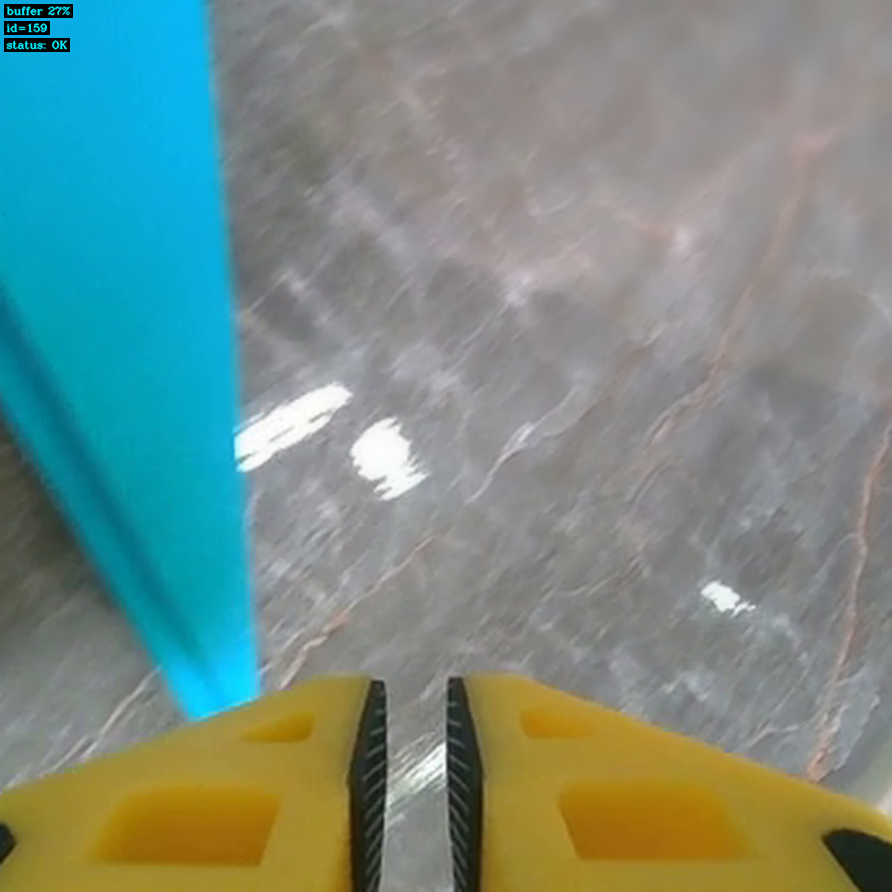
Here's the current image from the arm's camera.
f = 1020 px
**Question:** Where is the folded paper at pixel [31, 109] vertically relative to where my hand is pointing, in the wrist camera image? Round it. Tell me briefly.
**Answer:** Estimate: 5 centimeters up.

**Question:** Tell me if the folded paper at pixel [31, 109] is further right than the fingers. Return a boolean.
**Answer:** False

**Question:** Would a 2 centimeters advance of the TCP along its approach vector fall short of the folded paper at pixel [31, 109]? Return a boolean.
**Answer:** True

